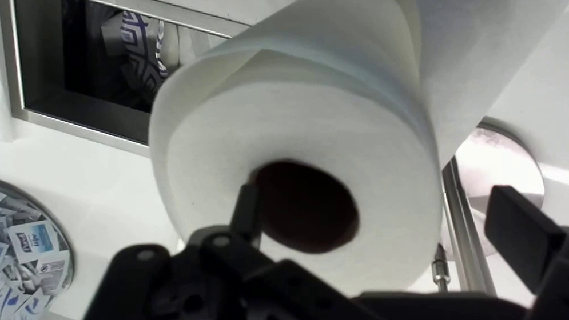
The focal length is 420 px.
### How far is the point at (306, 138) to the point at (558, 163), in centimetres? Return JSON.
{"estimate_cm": 38.0}

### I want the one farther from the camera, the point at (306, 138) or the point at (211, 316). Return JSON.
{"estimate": "point at (306, 138)"}

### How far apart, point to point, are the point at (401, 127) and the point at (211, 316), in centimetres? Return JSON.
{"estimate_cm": 8.2}

